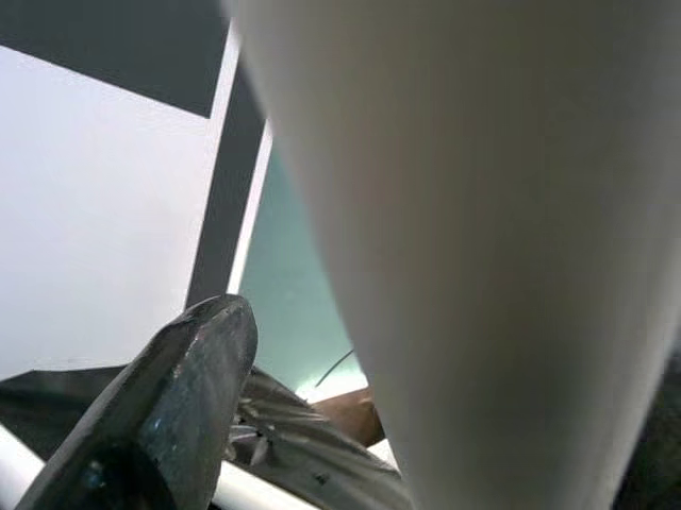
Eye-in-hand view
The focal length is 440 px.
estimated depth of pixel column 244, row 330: 9 centimetres
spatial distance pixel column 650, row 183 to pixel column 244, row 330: 8 centimetres
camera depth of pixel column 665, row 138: 7 centimetres
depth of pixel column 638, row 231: 7 centimetres
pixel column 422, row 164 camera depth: 7 centimetres
